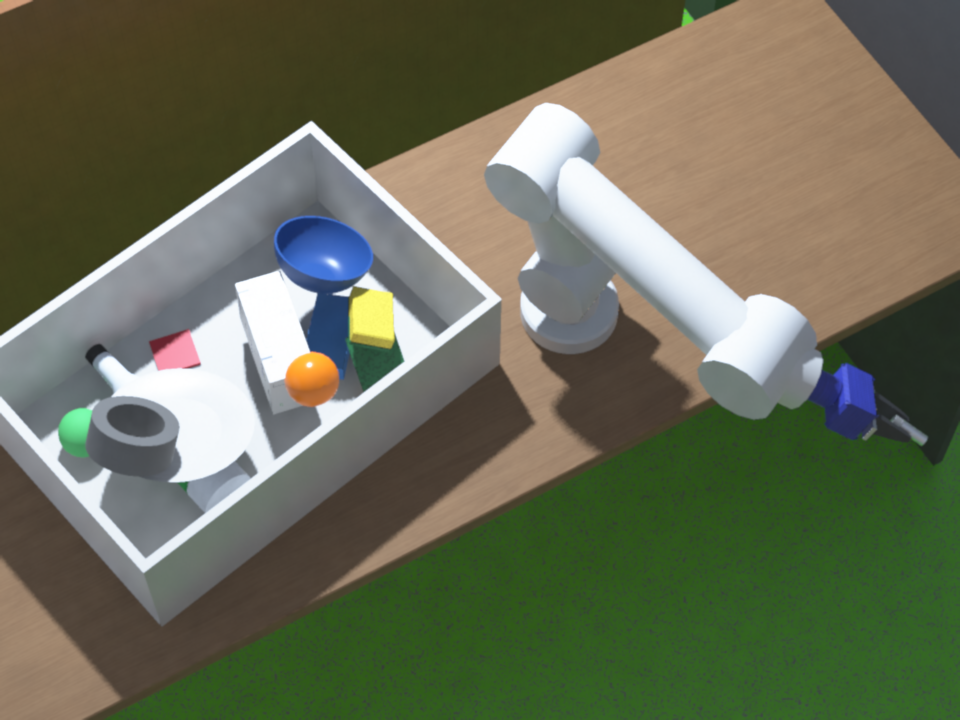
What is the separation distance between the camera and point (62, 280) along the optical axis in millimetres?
3352

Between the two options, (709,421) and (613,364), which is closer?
(613,364)

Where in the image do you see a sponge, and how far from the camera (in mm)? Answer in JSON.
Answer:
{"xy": [371, 318], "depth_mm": 2711}

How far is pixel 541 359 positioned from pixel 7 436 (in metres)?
0.743

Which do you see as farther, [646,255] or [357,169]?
[357,169]

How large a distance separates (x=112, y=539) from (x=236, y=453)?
211mm

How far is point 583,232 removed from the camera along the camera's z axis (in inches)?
100.79

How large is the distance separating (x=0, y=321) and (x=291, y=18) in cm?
72.8

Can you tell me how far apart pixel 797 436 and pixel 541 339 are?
0.912 meters

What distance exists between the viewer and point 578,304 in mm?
2712

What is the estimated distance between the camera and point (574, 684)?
3.340m

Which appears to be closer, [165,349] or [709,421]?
[165,349]

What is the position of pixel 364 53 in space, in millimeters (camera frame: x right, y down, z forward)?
(-190, -505, 3294)

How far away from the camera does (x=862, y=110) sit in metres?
3.059

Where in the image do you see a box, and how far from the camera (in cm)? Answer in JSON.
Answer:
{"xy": [330, 330], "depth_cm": 281.7}

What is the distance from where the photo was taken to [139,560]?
8.152 ft

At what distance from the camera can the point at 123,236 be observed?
3.344m

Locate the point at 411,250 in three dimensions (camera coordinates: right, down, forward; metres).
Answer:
(-0.096, -0.153, 2.793)

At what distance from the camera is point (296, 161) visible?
9.350ft
